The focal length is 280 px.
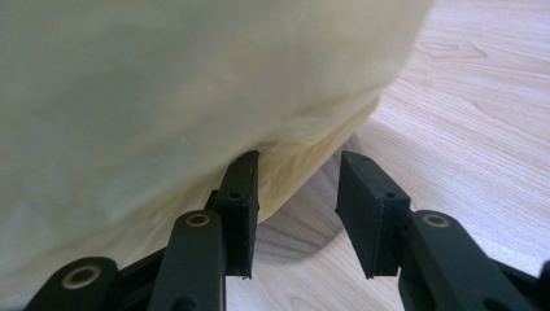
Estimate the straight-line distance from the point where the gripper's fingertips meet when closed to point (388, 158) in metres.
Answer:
0.171

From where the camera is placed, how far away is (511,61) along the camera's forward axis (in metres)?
0.242

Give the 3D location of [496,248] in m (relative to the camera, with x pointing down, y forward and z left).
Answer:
(0.064, 0.193, -0.153)

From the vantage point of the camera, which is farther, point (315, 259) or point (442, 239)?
point (315, 259)

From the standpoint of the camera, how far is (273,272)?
10.14 inches

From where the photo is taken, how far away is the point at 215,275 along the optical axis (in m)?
0.053

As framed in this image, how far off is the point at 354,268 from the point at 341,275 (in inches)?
0.47

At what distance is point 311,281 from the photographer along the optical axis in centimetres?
23.9

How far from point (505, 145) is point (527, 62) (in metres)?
0.081

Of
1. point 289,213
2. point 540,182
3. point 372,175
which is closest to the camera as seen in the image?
point 372,175

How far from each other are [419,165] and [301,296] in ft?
0.492

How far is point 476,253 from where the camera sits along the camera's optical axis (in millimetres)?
56

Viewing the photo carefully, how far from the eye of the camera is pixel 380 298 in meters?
0.211

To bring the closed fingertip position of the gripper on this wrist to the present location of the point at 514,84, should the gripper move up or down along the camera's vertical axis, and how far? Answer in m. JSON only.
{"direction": "up", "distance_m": 0.065}

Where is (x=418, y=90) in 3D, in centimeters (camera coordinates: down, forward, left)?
(-6.3, 27.0, -13.8)

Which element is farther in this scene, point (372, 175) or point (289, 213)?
point (289, 213)

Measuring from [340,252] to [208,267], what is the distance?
20.5 cm

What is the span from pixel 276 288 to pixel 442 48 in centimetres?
28.0

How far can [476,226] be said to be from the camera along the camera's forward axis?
204mm

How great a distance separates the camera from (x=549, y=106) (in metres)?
0.216

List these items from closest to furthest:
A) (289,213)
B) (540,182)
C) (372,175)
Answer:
(372,175) < (540,182) < (289,213)

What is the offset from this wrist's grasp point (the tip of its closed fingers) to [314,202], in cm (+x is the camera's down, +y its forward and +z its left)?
(3.9, 15.6, -2.9)

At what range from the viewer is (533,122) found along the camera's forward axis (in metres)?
0.216

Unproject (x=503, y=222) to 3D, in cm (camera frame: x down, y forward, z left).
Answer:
(4.8, 19.8, -16.2)

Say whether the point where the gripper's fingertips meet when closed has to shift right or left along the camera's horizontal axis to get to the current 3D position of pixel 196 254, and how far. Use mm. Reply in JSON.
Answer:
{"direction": "left", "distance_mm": 25}

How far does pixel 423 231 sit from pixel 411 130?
21.7 cm
